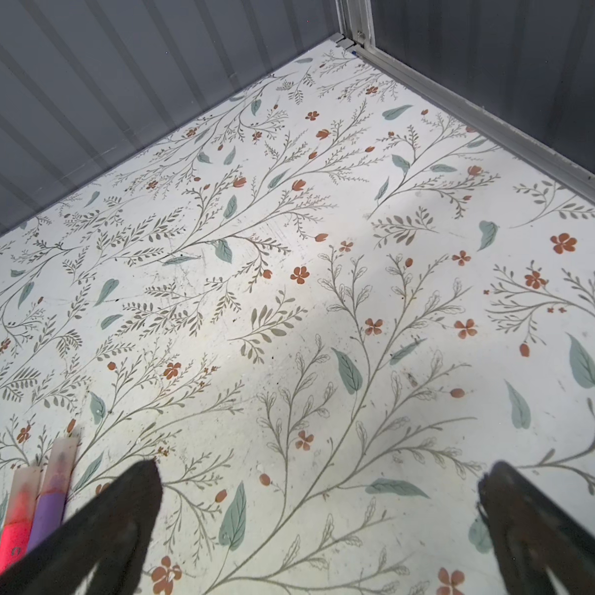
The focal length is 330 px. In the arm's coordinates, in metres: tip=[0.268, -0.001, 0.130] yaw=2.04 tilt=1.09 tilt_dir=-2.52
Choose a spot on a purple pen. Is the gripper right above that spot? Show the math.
Purple pen: pixel (49, 509)
Where the gripper would land: (375, 507)
Error right in the picture ≈ -0.222 m
Error up in the picture ≈ 0.002 m
Picture right, in the arm's axes = (cos(yaw), sin(yaw)) = (cos(2.04), sin(2.04)) = (-0.452, 0.892)
Picture up, in the arm's axes = (-sin(yaw), cos(yaw)) = (-0.892, -0.452)
Move = error right × picture right + error up × picture up = -0.222 × (-0.452, 0.892) + 0.002 × (-0.892, -0.452) = (0.099, -0.199) m
Goal = tip + move = (0.268, -0.001) + (0.099, -0.199) = (0.367, -0.200) m
Distance to move = √(0.099² + (-0.199)²) = 0.222 m
Lined up (within 0.02 m)? 0.222 ≥ 0.02, so no
